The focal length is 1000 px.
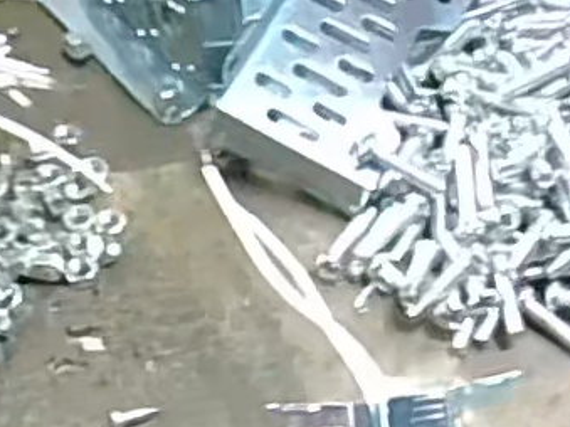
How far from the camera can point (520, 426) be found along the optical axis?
229 millimetres

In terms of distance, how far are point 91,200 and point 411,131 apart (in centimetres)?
8.5

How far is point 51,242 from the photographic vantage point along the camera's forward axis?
252mm

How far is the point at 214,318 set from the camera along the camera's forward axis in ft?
0.79

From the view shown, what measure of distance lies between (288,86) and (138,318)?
0.07m

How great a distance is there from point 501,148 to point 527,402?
65 millimetres

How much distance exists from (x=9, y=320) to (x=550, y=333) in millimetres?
132

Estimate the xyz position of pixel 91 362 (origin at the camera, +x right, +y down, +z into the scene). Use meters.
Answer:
(-0.046, 0.035, 0.236)

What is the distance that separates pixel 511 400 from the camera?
233 mm

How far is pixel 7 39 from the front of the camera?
0.29 meters

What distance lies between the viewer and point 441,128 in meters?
0.26

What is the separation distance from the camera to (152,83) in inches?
11.30

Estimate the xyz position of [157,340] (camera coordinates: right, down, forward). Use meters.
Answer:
(-0.031, 0.031, 0.238)

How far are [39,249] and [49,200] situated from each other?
0.02 meters

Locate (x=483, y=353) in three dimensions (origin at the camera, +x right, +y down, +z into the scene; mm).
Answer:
(48, 34, 239)

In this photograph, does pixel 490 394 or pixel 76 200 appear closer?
pixel 490 394

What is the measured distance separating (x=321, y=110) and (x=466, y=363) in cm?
7.3

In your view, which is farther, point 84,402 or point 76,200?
point 76,200

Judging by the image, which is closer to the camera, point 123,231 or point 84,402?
point 84,402

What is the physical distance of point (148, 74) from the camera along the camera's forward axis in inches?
11.37

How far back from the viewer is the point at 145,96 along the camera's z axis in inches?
11.20
